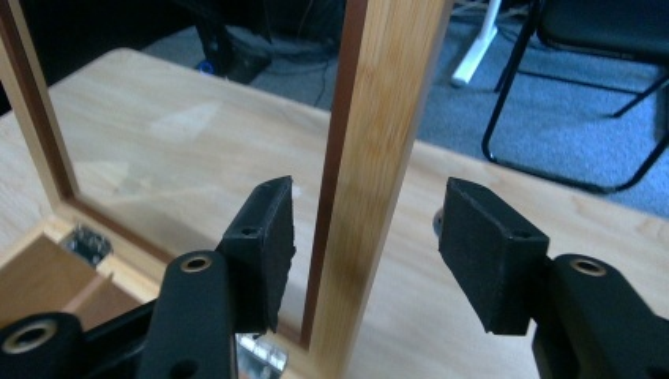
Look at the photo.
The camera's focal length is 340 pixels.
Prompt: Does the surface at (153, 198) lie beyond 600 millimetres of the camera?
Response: No

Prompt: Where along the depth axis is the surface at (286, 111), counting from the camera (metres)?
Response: I'd say 0.405 metres.

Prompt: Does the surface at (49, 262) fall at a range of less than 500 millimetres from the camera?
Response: Yes

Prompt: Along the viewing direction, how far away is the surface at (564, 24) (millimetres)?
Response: About 792 millimetres.

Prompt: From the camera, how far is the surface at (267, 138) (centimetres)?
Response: Approximately 37.9 centimetres.

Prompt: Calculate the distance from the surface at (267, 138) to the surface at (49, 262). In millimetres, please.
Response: The distance is about 218 millimetres.

